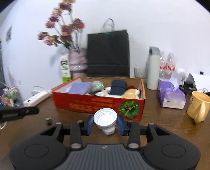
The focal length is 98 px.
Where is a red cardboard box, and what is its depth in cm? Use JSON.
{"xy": [92, 103], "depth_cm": 28.5}
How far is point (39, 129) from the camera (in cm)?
23.1
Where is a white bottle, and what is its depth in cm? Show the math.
Pixel: (105, 120)
Edge pixels: (99, 128), (116, 111)
Apparent size = √((116 - 99)² + (128 - 111)²) = 24 px
Real size ≈ 3.3 cm
Depth = focal length × real size / apparent size = 98 × 3.3 / 24 = 13.5 cm
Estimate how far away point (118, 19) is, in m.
0.493
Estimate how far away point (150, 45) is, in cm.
50.8
